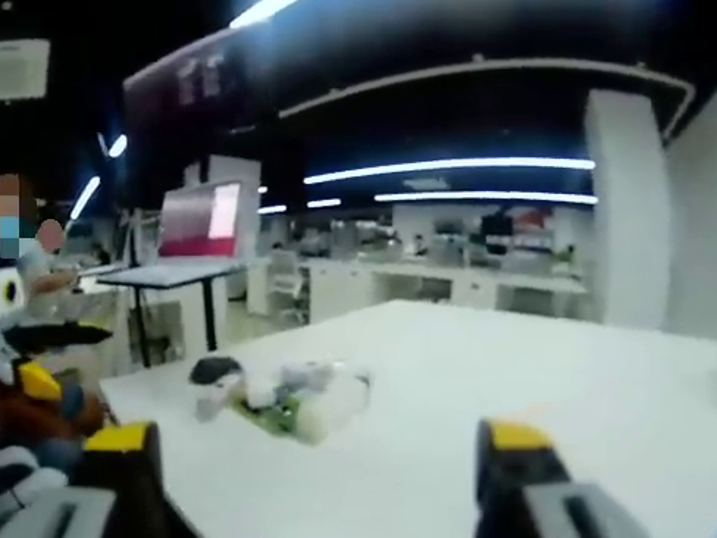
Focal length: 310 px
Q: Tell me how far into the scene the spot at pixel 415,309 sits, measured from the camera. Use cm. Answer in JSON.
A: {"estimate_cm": 118.3}
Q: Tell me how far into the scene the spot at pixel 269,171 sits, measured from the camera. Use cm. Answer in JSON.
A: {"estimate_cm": 533.0}
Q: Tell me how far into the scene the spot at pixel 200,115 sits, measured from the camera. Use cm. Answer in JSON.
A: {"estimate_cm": 70.6}
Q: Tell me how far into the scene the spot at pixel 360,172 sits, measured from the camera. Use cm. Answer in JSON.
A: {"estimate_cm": 521.1}
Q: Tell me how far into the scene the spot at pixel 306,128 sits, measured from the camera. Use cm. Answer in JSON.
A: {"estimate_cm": 434.1}
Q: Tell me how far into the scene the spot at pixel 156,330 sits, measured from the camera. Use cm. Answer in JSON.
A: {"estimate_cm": 187.6}
